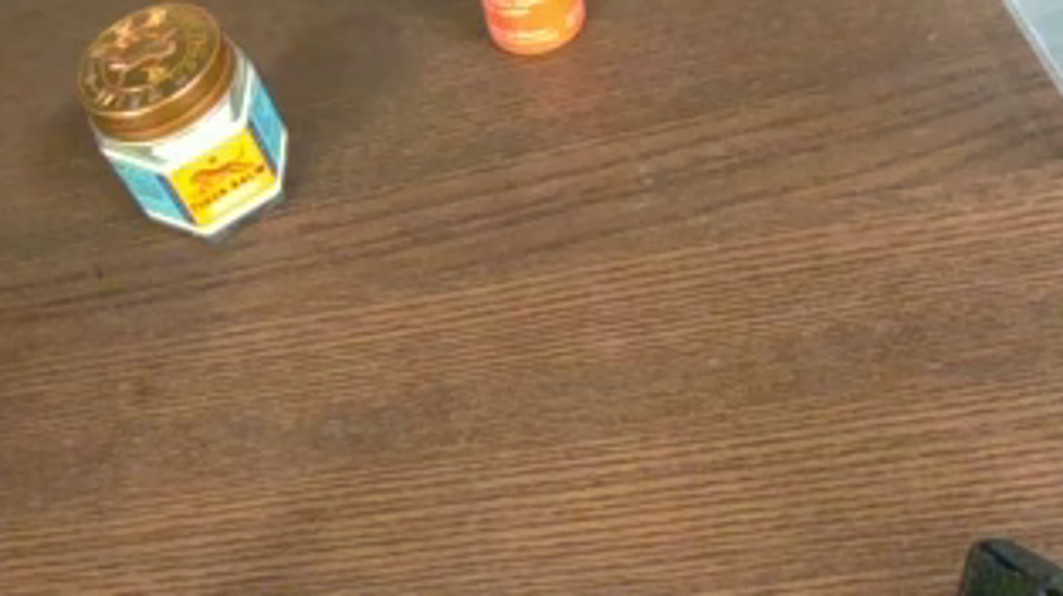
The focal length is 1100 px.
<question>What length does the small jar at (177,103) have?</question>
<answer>2.3in</answer>
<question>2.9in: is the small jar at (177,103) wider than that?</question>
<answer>No</answer>
